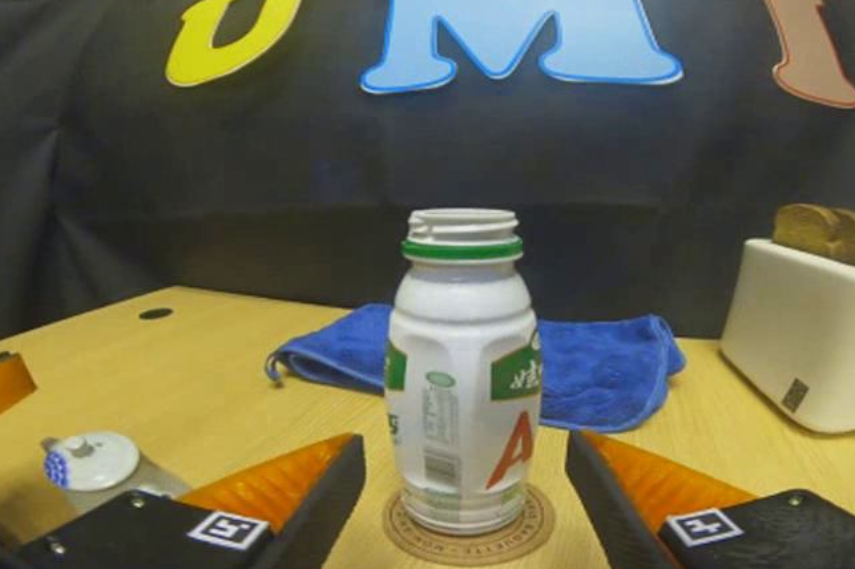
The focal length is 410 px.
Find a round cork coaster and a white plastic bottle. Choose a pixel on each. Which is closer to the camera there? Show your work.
Round cork coaster: pixel (458, 551), depth ≈ 16.1 cm
White plastic bottle: pixel (464, 354), depth ≈ 12.7 cm
Comparison: 12.7 < 16.1
Answer: white plastic bottle
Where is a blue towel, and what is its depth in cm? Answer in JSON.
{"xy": [612, 360], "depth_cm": 33.0}
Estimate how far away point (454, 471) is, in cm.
14.6
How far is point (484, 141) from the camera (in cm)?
41.9
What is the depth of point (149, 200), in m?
0.52
